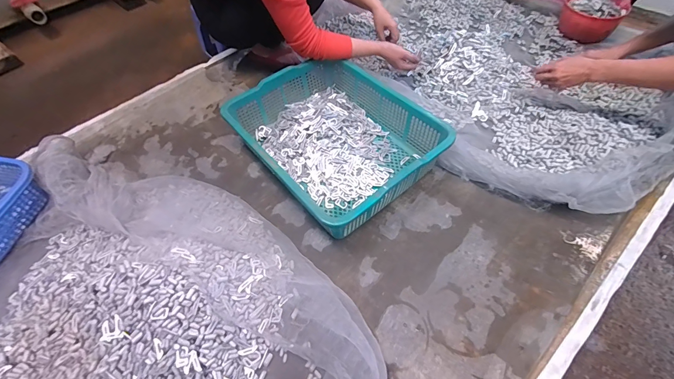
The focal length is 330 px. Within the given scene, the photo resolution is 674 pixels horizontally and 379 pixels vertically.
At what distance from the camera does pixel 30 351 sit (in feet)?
1.999

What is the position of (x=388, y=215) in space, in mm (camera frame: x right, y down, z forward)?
(119, 61, 778)

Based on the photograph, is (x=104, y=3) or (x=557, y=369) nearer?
(x=557, y=369)

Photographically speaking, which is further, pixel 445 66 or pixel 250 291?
pixel 445 66

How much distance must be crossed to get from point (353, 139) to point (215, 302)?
509mm

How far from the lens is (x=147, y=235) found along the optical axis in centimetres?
68.0

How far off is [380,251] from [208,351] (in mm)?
380

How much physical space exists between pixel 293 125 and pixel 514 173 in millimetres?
560

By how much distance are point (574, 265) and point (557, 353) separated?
0.619 feet

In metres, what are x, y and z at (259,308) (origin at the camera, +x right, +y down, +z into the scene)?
(-0.147, 0.228, 0.639)

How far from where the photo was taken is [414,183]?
82.4cm

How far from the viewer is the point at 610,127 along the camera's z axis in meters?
0.839

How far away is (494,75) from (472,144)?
0.846ft

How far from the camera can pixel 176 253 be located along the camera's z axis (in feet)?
2.151

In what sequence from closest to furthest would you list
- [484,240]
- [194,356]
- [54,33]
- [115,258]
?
1. [194,356]
2. [115,258]
3. [484,240]
4. [54,33]

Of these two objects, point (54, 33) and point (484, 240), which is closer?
point (484, 240)

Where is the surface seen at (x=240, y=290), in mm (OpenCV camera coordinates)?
(-185, 193, 641)

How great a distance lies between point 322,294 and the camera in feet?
1.910

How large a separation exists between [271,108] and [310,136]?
169mm

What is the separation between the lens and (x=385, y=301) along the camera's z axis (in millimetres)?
666

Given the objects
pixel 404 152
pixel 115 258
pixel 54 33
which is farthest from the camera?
pixel 54 33

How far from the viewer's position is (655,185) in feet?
2.464

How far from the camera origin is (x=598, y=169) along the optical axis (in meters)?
0.774
